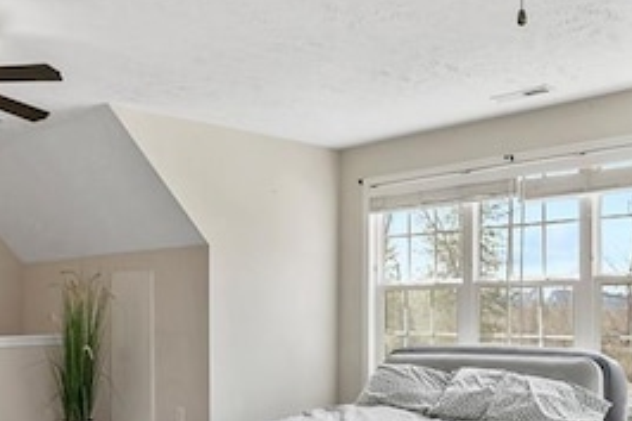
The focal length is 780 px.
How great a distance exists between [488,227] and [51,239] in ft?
11.9

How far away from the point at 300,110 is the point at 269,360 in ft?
6.07

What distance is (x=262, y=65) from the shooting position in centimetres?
414

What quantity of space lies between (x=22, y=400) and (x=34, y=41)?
310cm

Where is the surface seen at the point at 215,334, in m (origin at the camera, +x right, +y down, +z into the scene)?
(-0.72, 0.87, 5.32)

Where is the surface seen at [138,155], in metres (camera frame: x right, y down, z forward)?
(-1.17, -0.35, 5.02)

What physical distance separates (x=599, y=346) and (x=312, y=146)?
252 cm

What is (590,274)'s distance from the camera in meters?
5.07

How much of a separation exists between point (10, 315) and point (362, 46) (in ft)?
15.9

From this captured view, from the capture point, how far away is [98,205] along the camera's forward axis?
575 centimetres

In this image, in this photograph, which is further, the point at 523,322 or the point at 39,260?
the point at 39,260

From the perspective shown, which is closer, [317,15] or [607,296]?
[317,15]

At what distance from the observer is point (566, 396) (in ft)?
14.4

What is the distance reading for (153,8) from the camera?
3.32 m

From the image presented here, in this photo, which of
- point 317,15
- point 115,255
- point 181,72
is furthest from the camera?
point 115,255

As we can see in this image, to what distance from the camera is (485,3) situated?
135 inches

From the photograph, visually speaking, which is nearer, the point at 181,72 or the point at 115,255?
the point at 181,72

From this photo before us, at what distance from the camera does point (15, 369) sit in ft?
18.3

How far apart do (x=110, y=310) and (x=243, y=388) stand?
1381 millimetres

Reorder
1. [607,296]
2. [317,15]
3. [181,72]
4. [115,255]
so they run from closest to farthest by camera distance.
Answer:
[317,15] < [181,72] < [607,296] < [115,255]

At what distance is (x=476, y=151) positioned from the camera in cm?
554

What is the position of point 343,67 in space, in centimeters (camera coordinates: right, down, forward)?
(12, -74, 423)

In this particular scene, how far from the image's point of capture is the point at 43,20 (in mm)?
3403
